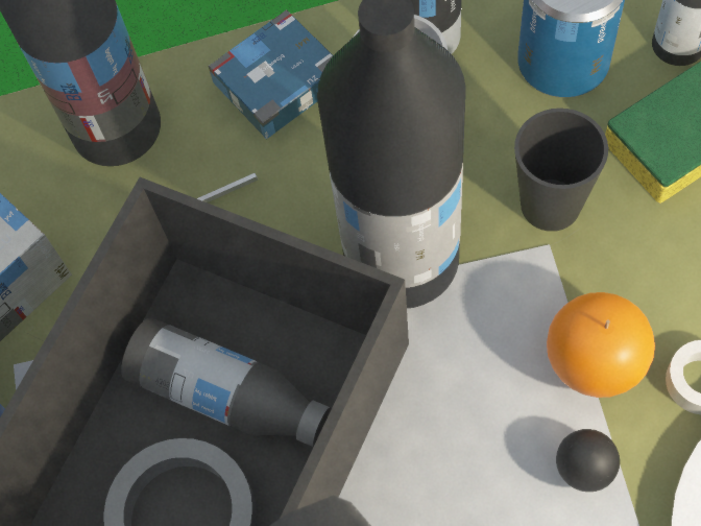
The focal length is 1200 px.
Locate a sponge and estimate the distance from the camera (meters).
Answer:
[687, 127], 0.920 meters

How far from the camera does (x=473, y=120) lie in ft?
3.190

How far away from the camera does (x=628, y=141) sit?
91.8 cm

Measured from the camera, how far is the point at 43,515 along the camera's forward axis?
85.6cm

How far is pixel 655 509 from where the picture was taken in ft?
2.740

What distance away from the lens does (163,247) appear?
35.39 inches

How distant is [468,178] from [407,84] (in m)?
0.291

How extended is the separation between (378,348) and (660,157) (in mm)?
283

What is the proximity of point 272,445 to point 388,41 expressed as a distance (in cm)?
34.5

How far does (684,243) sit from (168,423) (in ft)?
1.341

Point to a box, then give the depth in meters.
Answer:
(272, 73), 0.972 meters

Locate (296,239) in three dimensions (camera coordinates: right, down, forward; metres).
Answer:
(-0.036, -0.016, 0.803)

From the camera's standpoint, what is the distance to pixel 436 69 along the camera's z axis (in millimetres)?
681

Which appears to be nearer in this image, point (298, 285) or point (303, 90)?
point (298, 285)

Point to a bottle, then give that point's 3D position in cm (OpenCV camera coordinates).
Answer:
(219, 383), at (-9.1, 8.4, 83.7)

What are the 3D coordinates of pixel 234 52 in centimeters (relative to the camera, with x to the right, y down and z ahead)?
(-9.5, -17.2, 98.3)

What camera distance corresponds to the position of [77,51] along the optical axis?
0.834m

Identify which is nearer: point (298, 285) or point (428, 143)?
point (428, 143)

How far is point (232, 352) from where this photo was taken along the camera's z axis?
2.816 feet

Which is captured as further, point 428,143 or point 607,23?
point 607,23
